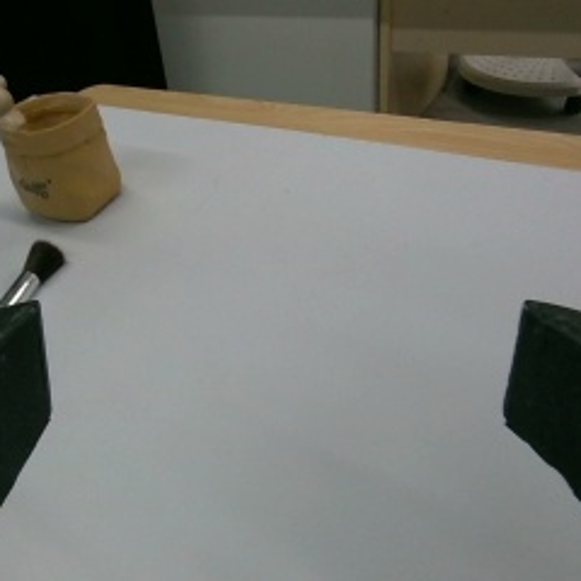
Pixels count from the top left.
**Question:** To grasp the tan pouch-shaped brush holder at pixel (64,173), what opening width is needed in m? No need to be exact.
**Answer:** around 0.08 meters

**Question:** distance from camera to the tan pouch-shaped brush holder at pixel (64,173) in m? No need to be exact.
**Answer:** around 0.38 meters

